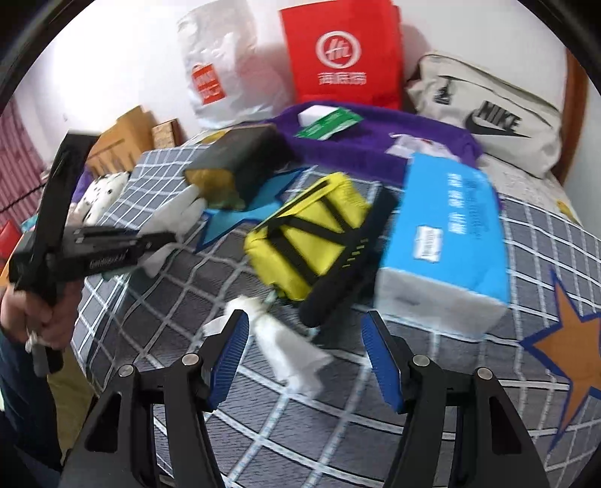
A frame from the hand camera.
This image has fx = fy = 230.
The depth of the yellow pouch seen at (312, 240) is 6.9 in.
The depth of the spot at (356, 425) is 4.5 in.
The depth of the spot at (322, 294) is 5.8 in.
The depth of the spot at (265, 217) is 9.6 in.
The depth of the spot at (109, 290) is 8.2 in.
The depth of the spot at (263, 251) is 6.4 in.
